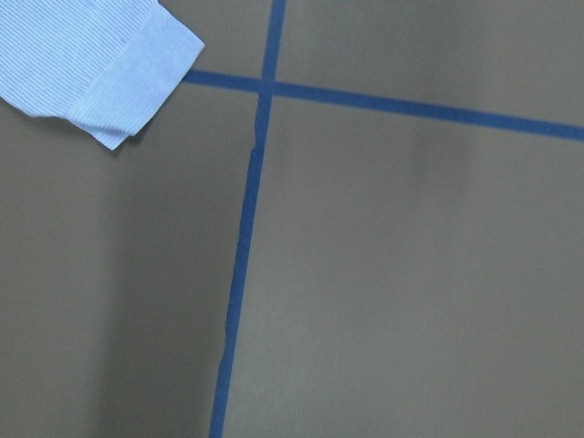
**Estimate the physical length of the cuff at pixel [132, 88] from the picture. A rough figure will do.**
I'd say 10 cm.

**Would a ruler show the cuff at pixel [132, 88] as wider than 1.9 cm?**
yes

